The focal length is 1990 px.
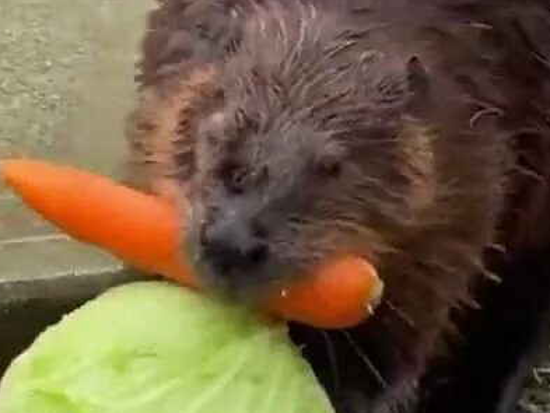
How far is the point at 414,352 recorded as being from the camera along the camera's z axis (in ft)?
7.63

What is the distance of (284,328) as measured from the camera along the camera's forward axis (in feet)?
7.01

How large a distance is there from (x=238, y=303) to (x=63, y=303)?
60 cm

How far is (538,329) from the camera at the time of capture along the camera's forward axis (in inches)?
108

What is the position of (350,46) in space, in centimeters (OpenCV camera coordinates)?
(8, -17, 216)

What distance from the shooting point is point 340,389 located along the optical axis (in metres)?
2.48

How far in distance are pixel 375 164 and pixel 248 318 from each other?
0.21 metres

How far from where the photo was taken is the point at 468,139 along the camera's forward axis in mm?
2283

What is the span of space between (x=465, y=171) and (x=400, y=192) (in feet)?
0.51

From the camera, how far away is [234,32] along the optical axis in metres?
2.19

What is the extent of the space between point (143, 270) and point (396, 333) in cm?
31

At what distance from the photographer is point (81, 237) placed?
2.19 meters

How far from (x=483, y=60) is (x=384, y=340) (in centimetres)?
35

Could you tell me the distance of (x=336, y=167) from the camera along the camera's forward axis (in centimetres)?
207

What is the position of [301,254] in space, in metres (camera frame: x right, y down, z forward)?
(0.03, 0.05, 2.03)

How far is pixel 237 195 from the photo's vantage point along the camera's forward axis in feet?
6.66

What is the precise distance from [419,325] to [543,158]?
0.33 m

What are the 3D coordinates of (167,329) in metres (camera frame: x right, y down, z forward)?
(-0.11, 0.13, 2.05)
